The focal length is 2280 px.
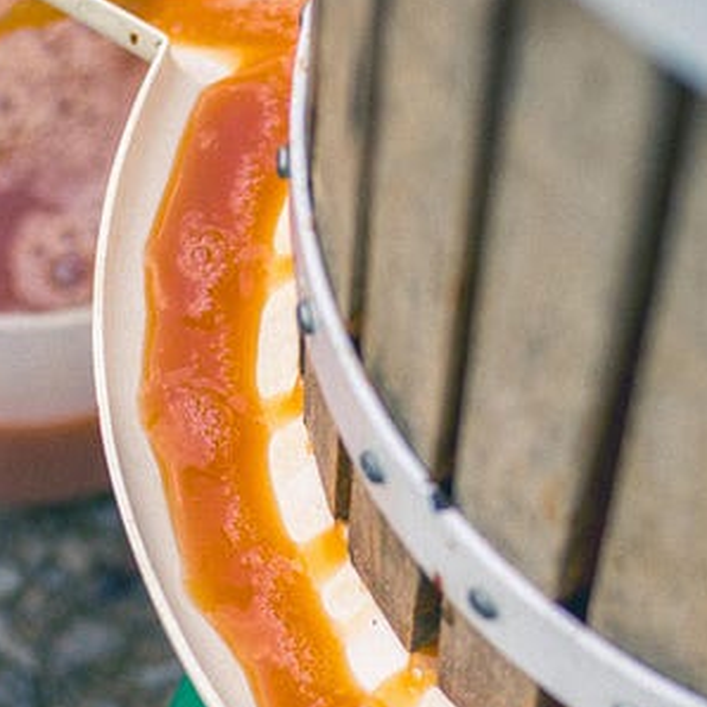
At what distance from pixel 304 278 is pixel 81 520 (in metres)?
1.03

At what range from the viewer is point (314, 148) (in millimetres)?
1286

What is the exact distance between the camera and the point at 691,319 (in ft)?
3.17

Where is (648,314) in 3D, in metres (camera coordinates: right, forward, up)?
(0.13, 1.01, 0.02)

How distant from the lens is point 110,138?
2.21 metres

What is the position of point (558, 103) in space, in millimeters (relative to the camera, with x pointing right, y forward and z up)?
(85, 944, 104)

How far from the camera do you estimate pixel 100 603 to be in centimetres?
221

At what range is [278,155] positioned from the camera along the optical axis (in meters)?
1.48

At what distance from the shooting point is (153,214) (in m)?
1.46

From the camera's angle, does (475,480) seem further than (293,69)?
No

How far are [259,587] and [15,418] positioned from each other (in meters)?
0.77

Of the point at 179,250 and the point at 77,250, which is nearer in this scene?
the point at 179,250

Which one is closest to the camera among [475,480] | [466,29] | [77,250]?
[466,29]

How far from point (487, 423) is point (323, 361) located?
17 centimetres

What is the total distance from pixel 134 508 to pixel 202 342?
13 centimetres

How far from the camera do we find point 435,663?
1.37 m

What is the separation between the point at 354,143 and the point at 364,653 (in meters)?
0.35

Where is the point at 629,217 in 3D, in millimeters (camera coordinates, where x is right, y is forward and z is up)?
(117, 961, 58)

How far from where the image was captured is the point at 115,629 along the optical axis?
7.21 ft

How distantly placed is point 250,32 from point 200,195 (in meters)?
0.16

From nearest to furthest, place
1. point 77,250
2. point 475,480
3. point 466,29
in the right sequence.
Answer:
point 466,29 → point 475,480 → point 77,250

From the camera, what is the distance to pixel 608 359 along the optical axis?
1034 mm

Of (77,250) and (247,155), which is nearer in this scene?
(247,155)
